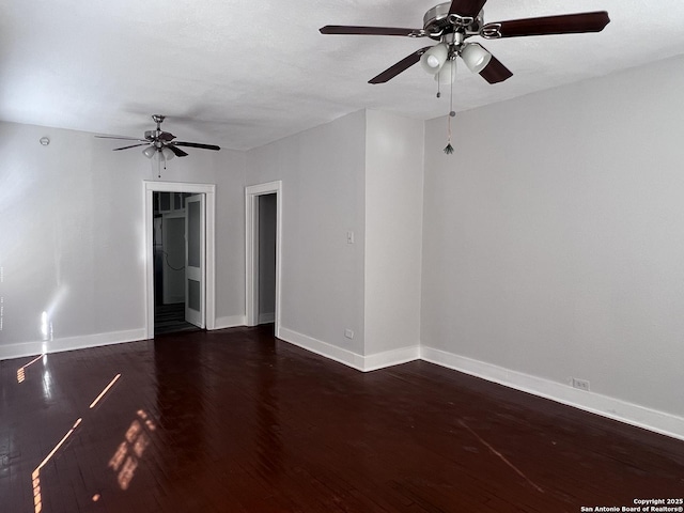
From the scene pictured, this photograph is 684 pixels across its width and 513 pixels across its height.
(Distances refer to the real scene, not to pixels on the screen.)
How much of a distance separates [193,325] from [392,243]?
11.9ft

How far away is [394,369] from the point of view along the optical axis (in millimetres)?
4711

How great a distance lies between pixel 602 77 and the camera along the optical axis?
11.5 ft

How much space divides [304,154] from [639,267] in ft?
11.8

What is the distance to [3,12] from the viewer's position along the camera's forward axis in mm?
2490

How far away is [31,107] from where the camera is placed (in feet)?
14.5

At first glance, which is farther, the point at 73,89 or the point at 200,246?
the point at 200,246

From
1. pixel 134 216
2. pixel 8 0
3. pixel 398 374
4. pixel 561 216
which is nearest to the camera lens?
pixel 8 0

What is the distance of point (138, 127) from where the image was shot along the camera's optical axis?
524 cm

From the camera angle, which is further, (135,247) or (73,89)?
(135,247)

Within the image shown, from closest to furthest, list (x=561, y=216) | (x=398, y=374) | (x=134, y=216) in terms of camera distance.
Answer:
(x=561, y=216)
(x=398, y=374)
(x=134, y=216)

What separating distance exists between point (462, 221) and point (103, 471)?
3.63m

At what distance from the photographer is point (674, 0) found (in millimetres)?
2354

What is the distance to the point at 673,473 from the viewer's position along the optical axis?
269cm

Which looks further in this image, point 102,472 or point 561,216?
point 561,216

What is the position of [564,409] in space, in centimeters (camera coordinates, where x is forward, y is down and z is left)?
(365, 123, -178)

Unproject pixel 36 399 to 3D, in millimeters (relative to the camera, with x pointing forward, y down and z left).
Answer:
(3865, 1207, 2581)

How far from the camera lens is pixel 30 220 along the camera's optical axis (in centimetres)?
514

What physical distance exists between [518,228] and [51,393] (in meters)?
4.38

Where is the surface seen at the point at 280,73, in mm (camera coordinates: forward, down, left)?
(3439, -1380, 463)

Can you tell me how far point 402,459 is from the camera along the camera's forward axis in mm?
2881

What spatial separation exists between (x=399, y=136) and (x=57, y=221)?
403 cm

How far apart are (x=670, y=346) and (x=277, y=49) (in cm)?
338
